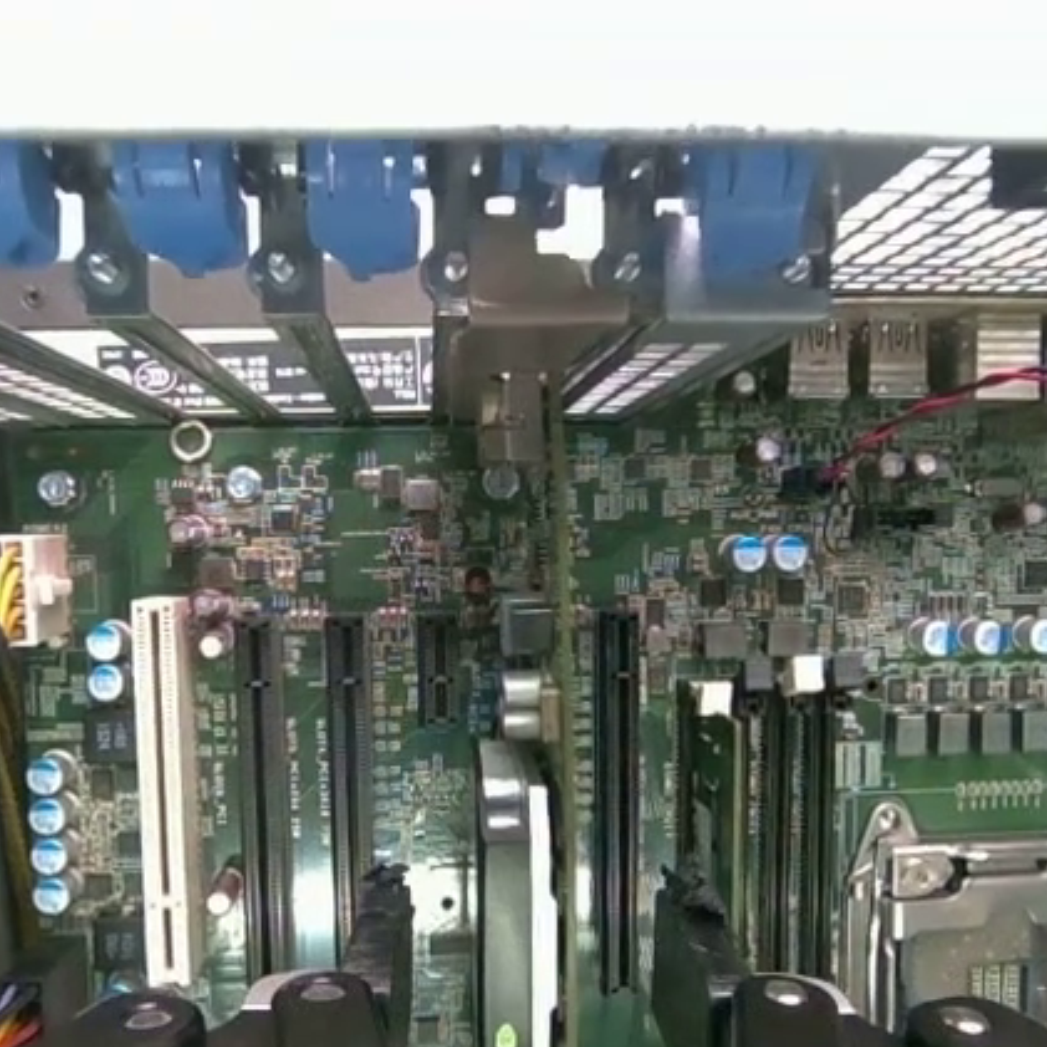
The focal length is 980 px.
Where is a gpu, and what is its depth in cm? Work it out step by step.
Location: (516, 996)
Endpoints: (481, 958), (555, 958)
Apparent span = 555 - 481 = 74 px
Real span ≈ 1.2 cm
Distance from the camera = focal length × real span / apparent span = 980 × 1.2 / 74 = 15.9 cm
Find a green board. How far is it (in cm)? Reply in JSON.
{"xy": [414, 747], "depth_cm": 22.8}
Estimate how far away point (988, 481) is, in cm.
22.9
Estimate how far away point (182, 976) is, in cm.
21.6
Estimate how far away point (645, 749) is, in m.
0.23
